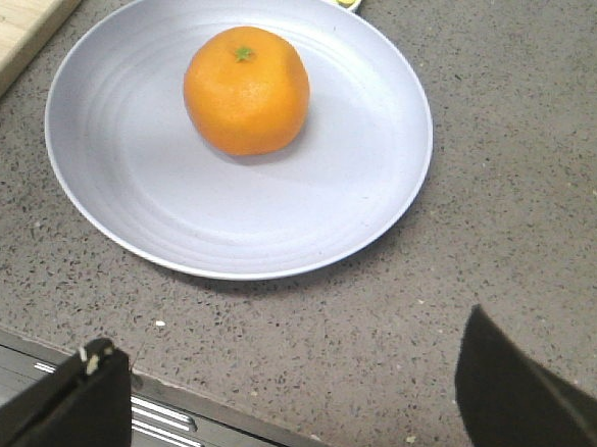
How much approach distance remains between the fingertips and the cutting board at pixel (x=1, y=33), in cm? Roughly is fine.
26 centimeters

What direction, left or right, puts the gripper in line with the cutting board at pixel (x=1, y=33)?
left

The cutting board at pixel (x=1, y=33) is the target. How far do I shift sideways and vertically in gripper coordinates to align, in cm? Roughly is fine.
left: 19 centimeters / up: 8 centimeters

